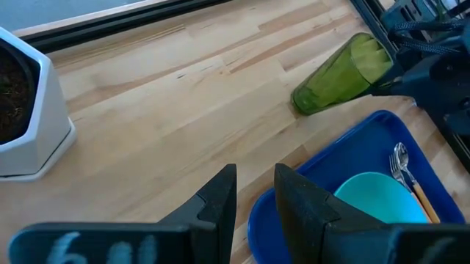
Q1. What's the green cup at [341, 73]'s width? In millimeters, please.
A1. Approx. 72 millimeters

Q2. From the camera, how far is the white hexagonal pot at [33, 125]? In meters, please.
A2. Approx. 0.195 meters

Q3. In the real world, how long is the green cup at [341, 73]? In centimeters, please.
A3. Approx. 17.2 centimeters

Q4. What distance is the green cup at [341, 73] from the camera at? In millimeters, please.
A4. Approx. 350 millimeters

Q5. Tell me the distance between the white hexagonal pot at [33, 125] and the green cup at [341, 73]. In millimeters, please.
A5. Approx. 369 millimeters

